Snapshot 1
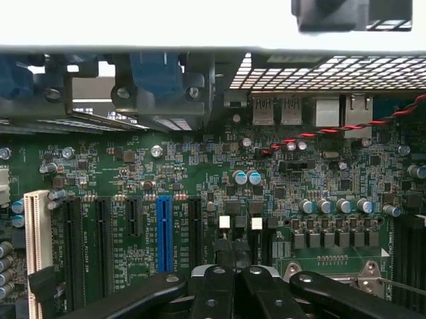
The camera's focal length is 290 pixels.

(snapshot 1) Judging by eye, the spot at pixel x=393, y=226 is 20.3 centimeters from the camera.
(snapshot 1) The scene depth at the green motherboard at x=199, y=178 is 19.6 centimeters.
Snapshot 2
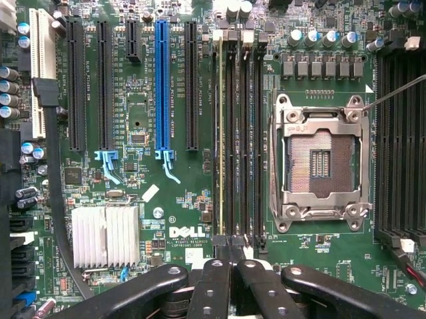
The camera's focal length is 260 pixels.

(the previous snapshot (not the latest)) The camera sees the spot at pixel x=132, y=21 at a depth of 4.3 centimeters.
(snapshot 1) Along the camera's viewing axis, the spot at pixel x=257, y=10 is 4.4 centimeters out.
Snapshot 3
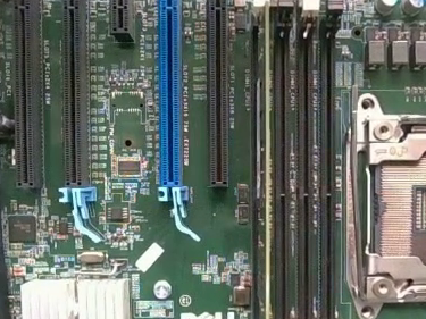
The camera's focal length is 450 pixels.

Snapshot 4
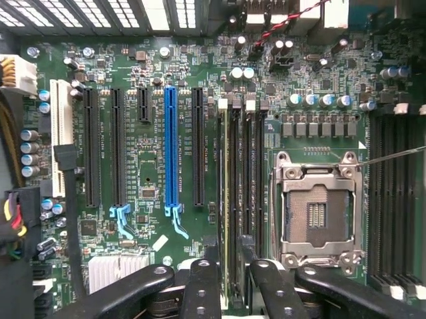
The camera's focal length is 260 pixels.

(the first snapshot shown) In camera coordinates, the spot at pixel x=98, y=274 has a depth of 19.5 centimeters.
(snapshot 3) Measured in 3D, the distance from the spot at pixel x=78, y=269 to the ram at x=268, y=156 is 9.9 centimeters.
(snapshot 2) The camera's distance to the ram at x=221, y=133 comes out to 18.9 centimeters.
